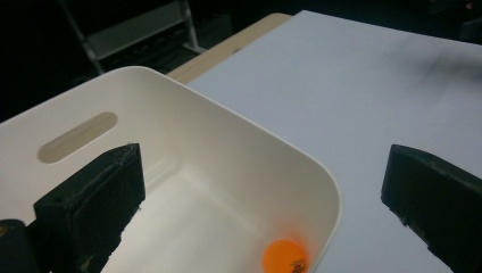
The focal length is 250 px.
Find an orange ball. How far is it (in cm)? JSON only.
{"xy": [283, 257], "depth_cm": 23.7}
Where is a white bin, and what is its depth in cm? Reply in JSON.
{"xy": [241, 193], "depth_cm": 28.2}
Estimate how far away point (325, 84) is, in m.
0.466
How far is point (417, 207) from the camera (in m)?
0.074
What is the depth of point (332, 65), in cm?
50.8
